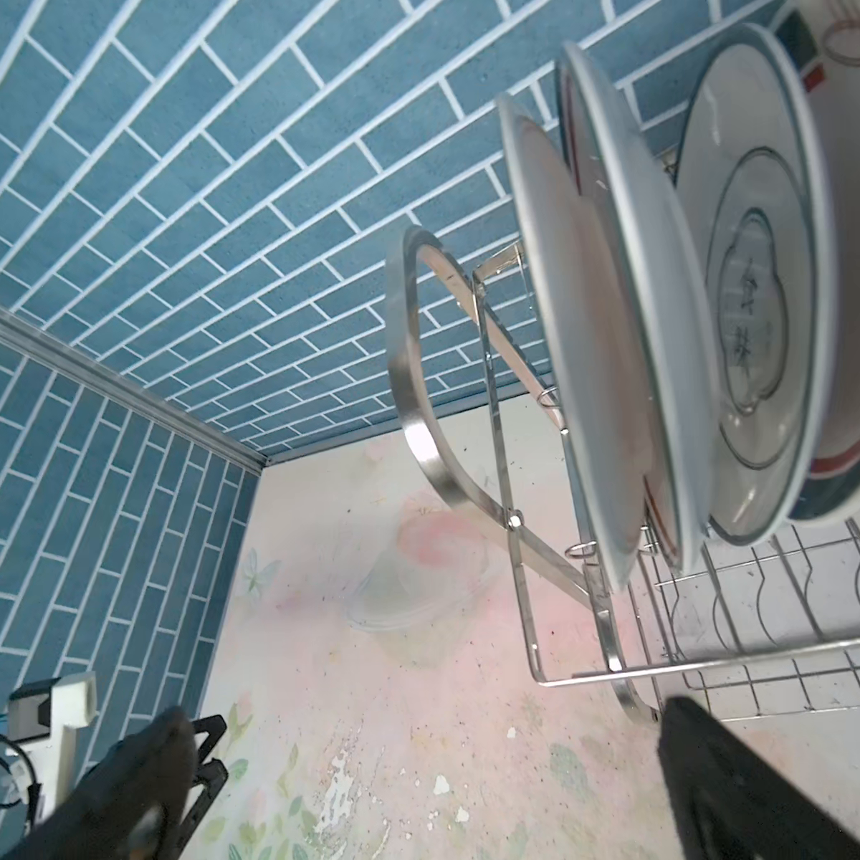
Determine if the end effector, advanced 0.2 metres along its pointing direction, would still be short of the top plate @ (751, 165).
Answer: No
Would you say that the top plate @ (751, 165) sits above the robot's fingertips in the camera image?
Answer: Yes
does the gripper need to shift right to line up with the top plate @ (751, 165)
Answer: Yes
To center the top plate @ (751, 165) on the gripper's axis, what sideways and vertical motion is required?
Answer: Right by 0.118 metres, then up by 0.094 metres
